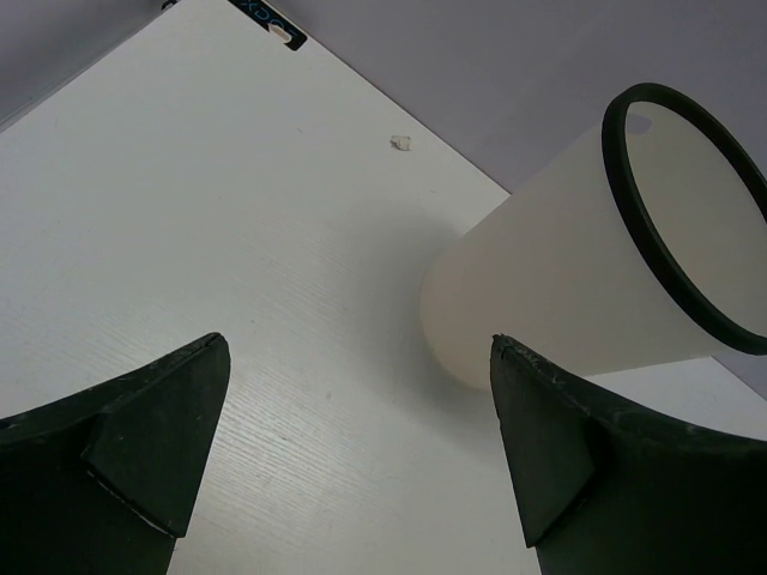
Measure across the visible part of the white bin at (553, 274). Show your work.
Physical size ≈ 16.2 cm
Edge pixels: (579, 139), (608, 371)
Apparent size = sqrt((608 - 579)^2 + (371 - 139)^2) = 234 px
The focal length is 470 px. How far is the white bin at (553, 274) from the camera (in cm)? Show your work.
Depth = focal length * physical size / apparent size = 470 * 16.2 / 234 = 32.5 cm
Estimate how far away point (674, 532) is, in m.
0.06
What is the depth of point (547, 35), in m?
0.45
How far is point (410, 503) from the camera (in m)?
0.40
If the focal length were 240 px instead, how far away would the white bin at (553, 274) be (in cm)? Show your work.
Depth = focal length * physical size / apparent size = 240 * 16.2 / 234 = 16.6 cm
